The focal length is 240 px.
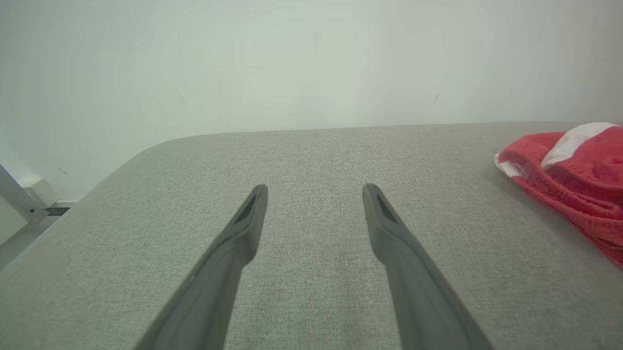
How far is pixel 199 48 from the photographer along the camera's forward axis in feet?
1.65

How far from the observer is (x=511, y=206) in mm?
222

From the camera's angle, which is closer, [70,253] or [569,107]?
[70,253]

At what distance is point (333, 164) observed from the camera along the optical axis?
302mm

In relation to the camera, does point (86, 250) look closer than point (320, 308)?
No

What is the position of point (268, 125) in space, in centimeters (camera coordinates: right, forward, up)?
(-10.9, 59.2, 15.3)

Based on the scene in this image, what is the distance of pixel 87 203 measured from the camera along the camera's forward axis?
0.30 m

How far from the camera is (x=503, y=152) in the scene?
0.23 meters

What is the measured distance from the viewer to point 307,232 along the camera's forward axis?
0.22 meters

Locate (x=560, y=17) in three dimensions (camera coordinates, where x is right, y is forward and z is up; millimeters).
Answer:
(500, 436, 342)

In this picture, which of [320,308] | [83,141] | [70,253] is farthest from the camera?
[83,141]

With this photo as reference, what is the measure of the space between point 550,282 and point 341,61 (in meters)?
0.49

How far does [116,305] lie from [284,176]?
0.19 m

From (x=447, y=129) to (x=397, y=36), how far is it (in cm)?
23.5

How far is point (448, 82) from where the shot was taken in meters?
0.52

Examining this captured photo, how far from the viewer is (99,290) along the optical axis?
0.18 meters

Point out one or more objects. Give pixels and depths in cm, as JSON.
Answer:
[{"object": "garment", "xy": [574, 170], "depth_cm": 19.5}]

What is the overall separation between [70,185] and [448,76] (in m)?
1.14
